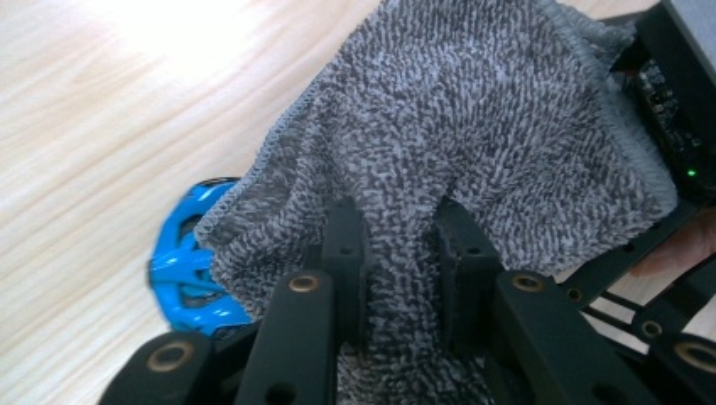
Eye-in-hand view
[request] What's the camera's distance to the fuzzy grey microfibre cloth at (473,144), in mm? Return JSON.
[reply] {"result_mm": 93}
[request] Camera distance of the surface at (385,102), in mm? Return JSON.
[reply] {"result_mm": 95}
[request] The surface at (169,16) or the surface at (657,201): which one is nearer the camera? Return JSON.
[reply] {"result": "surface at (657,201)"}
[request] Give the depth of the surface at (436,272) relative to the camera. Report lengths in mm. Return JSON.
[reply] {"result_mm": 83}
[request] Which sits further from the lens, the surface at (509,208) or the surface at (220,313)? Return JSON.
[reply] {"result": "surface at (220,313)"}
